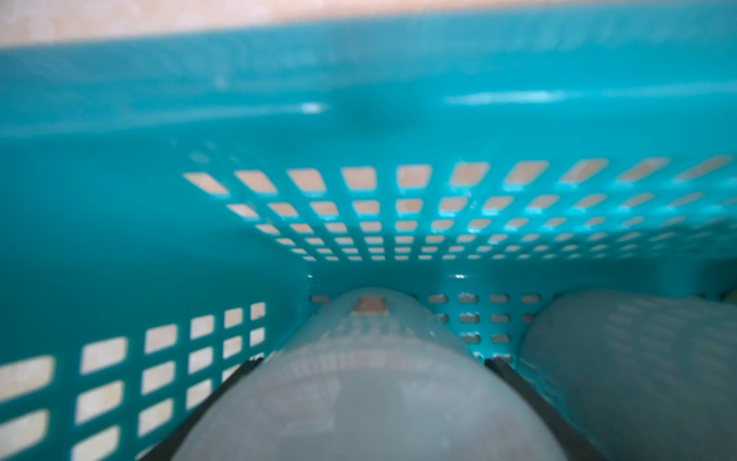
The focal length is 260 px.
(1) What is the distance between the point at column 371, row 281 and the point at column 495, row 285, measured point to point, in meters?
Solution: 0.061
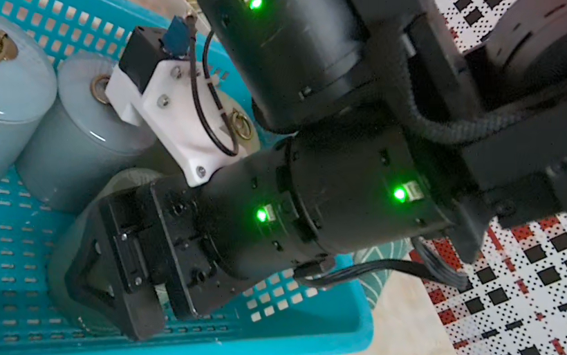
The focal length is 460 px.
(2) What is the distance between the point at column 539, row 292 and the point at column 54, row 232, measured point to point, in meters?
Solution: 0.673
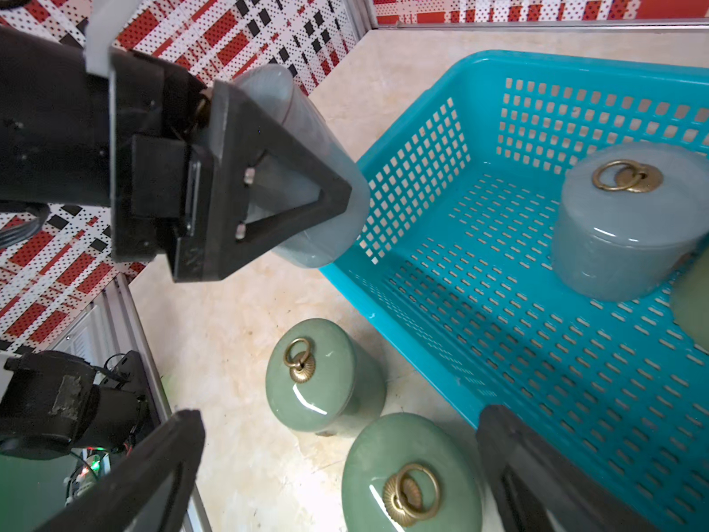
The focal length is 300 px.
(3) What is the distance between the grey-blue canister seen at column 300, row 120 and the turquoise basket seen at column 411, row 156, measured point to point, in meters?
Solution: 0.214
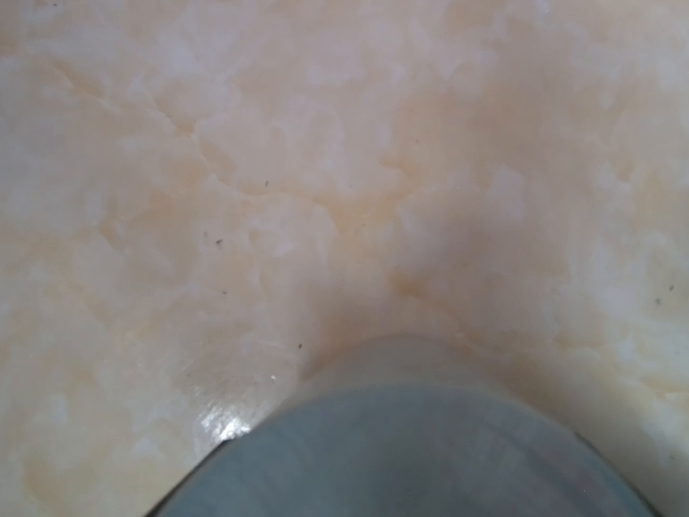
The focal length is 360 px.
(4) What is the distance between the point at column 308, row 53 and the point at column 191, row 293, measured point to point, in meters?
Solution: 0.093
